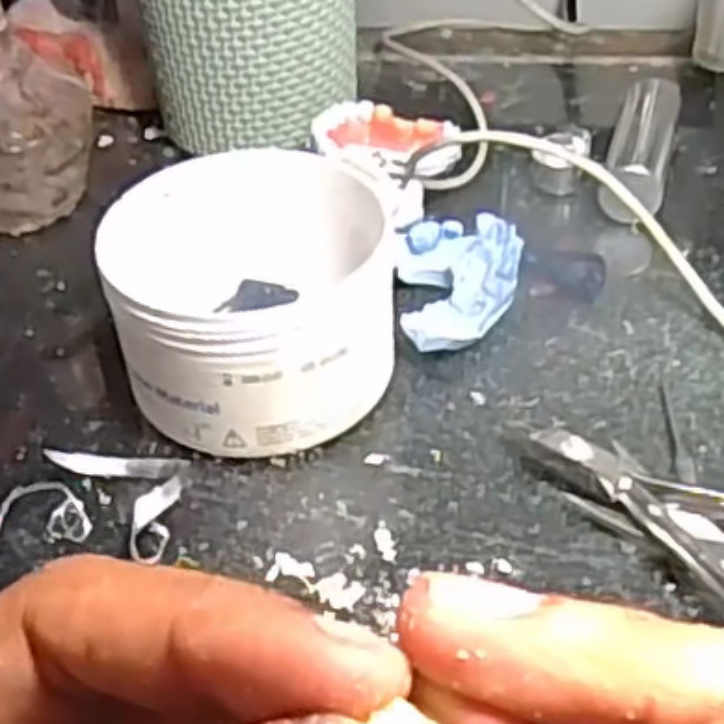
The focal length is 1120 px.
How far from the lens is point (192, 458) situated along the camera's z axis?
0.361 metres

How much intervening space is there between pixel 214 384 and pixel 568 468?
0.360 ft

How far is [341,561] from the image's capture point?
326 mm

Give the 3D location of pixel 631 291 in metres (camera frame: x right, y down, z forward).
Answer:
(0.101, -0.026, 0.419)

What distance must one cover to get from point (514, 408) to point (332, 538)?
8.2 centimetres

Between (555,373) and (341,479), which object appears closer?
(341,479)

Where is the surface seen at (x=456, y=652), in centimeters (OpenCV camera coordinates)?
(1.0, 2.9, 11.2)

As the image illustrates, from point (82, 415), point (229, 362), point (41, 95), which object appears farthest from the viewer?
point (41, 95)

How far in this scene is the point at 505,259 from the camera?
40.0 centimetres

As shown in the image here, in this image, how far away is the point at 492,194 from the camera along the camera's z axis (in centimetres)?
47.3

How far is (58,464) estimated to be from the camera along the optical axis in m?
0.353

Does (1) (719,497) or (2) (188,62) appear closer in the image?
(1) (719,497)

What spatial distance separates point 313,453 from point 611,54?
31.1 centimetres

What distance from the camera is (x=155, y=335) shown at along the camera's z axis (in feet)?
1.094

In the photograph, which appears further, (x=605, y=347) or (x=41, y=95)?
(x=41, y=95)

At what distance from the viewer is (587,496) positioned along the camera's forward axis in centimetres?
33.6

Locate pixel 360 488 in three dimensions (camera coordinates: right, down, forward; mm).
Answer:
(-1, 40, 348)

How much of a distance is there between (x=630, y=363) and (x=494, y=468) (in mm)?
70

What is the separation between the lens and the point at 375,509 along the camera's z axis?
13.43 inches

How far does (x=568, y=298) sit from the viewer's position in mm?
417

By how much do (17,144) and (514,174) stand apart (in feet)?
0.669

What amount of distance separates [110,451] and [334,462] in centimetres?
7.4

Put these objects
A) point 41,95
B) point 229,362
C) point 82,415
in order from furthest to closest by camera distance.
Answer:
1. point 41,95
2. point 82,415
3. point 229,362
